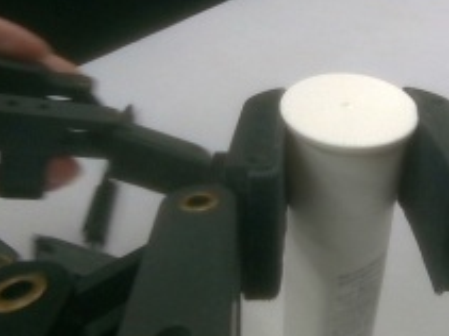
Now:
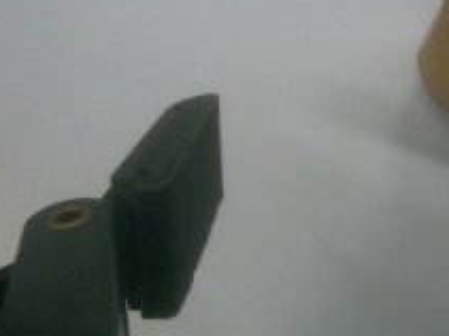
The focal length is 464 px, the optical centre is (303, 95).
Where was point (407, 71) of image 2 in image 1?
out of view
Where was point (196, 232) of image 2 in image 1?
on the gripper
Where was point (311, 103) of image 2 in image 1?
out of view
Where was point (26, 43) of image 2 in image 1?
hidden
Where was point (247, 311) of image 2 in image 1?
out of view
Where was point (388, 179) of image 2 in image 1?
out of view
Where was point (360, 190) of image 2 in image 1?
out of view
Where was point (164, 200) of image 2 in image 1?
on the gripper
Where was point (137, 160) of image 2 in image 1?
on the gripper
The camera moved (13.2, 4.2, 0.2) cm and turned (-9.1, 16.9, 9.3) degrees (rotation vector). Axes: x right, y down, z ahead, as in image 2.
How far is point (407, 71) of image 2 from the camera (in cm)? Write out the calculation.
Same point in image 1: out of view, so can't triangulate
Estimated depth ~ 20.8 cm
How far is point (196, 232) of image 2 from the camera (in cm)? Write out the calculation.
Same point in image 1: it moves with the camera, so can't triangulate
Estimated depth ~ 7.9 cm
